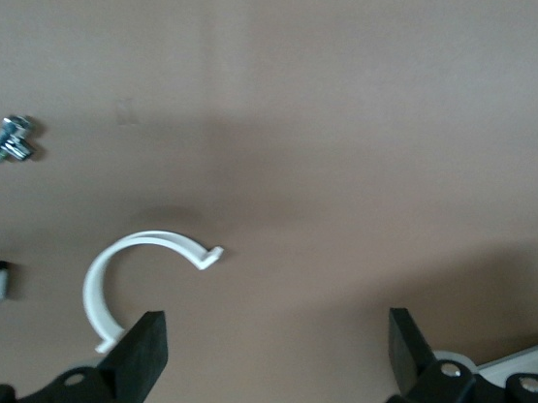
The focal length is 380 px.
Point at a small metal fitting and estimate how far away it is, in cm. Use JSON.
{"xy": [8, 143], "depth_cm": 41.2}
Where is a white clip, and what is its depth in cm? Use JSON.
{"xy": [103, 323], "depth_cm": 45.6}
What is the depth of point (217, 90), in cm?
42.0
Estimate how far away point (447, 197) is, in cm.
45.0
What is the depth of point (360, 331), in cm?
48.6
